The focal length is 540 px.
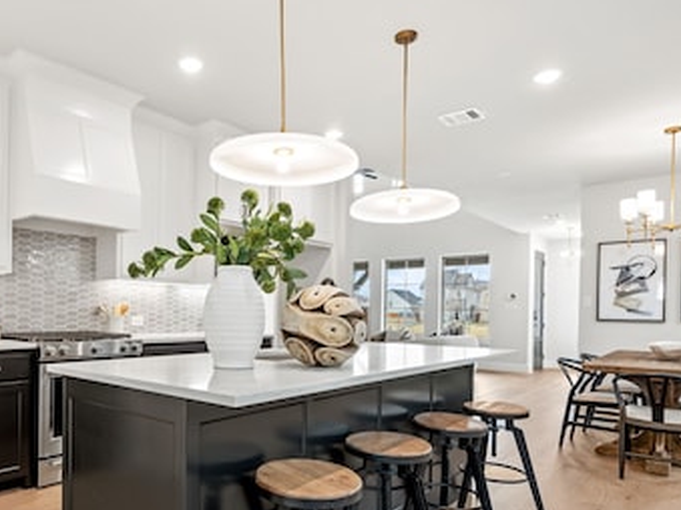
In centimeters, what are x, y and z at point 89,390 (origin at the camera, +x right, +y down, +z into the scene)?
(-91, 49, 180)

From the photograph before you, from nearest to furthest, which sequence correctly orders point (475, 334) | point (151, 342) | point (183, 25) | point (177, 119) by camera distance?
point (183, 25)
point (151, 342)
point (177, 119)
point (475, 334)

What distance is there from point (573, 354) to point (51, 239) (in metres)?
11.0

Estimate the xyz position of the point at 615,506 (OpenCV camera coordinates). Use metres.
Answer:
(1.57, 1.49, 3.42)

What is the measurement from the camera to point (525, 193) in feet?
25.6

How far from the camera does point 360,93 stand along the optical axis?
4187 millimetres

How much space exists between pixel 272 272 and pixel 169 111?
2.69 meters

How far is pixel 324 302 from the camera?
2.16m

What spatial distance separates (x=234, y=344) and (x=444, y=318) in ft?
33.2

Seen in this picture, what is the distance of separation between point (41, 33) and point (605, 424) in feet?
19.4

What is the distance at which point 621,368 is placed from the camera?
438cm

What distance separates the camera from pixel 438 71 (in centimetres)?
389

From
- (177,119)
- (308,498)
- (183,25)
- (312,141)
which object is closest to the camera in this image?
(308,498)

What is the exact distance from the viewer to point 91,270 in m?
4.06

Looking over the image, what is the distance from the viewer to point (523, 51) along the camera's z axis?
3.68 m

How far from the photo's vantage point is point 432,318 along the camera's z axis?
460 inches

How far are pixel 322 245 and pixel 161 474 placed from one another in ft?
15.1

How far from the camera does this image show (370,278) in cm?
1245

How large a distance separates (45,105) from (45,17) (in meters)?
0.67

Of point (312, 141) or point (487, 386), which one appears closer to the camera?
point (312, 141)

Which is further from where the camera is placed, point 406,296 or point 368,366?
point 406,296

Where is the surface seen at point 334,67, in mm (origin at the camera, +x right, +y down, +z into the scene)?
(-81, -1216, 3740)

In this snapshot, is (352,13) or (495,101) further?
(495,101)
